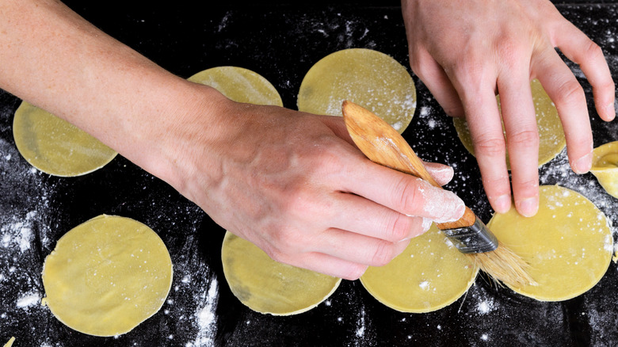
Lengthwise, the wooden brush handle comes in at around 9.1 cm.
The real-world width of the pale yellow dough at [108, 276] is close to 8.3 cm.
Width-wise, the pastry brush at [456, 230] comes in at 2.3 cm.
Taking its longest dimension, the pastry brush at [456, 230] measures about 15.2 cm.
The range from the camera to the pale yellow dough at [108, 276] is 50.0 cm.
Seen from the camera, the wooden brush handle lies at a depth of 36.5 cm.
